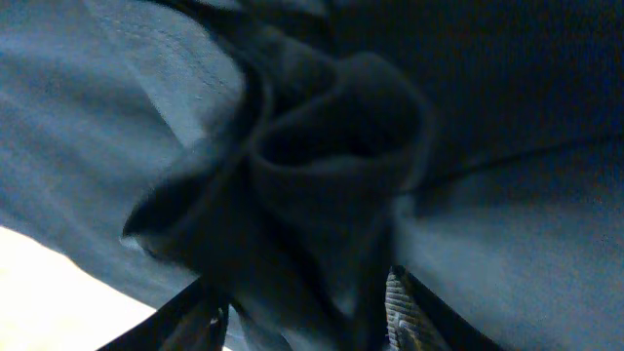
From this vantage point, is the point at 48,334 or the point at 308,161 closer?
the point at 308,161

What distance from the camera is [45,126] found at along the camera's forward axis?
139mm

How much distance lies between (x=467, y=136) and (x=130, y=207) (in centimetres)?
14.1

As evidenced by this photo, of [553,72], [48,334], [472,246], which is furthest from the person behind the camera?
[48,334]

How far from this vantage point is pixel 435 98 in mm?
98

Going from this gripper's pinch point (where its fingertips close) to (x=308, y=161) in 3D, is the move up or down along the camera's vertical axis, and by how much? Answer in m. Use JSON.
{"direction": "up", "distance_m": 0.039}

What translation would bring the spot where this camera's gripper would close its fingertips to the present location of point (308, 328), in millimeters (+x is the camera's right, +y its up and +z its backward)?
(0, -23, -23)

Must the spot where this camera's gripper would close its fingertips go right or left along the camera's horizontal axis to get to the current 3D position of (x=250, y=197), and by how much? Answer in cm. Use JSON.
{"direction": "left", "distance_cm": 2.0}

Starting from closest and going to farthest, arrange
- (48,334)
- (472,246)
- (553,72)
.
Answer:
(553,72) < (472,246) < (48,334)

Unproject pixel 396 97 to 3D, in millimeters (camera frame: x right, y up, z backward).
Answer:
(27, 24, -98)

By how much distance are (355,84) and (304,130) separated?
0.070ft

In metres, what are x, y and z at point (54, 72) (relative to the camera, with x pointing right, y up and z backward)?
(-0.103, 0.041, -0.126)

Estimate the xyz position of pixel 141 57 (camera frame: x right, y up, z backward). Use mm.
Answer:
(-59, 42, -111)

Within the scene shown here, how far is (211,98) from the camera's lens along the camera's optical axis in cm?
10.7

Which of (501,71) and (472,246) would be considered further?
(472,246)

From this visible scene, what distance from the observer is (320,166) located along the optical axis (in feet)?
0.353

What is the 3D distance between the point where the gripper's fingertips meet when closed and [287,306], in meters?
0.023

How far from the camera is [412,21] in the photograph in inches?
3.52

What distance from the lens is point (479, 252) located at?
0.388 ft

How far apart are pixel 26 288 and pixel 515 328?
0.279 m

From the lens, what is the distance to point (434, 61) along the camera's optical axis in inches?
3.67

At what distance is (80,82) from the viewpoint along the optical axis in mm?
126

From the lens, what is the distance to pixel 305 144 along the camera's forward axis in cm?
10.5

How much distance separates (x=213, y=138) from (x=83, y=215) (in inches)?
3.73

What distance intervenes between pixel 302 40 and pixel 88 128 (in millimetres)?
103

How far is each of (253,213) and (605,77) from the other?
0.111 metres

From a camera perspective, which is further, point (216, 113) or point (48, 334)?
point (48, 334)
